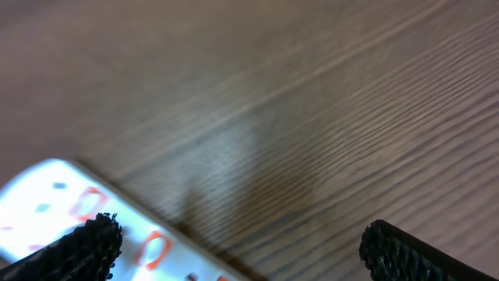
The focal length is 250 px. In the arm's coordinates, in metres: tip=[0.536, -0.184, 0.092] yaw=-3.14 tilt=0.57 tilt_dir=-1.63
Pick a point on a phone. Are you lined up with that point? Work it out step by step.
Phone: pixel (56, 195)
Going straight down, the gripper lands at: (242, 203)
Offset right in the picture: about -0.123 m
Offset up in the picture: about 0.007 m
Picture right, in the arm's axes = (cos(yaw), sin(yaw)) = (cos(-3.14), sin(-3.14)) = (-1.000, -0.002)
Picture up, in the arm's axes = (-sin(yaw), cos(yaw)) = (0.002, -1.000)
Move = offset right * picture right + offset up * picture up = -0.123 * (-1.000, -0.002) + 0.007 * (0.002, -1.000) = (0.123, -0.007) m
Target = tip + move = (0.536, -0.184) + (0.123, -0.007) = (0.659, -0.191) m
Distance to move = sqrt(0.123^2 + (-0.007)^2) = 0.123 m
Lined up (within 0.02 m)? 0.123 >= 0.02, so no
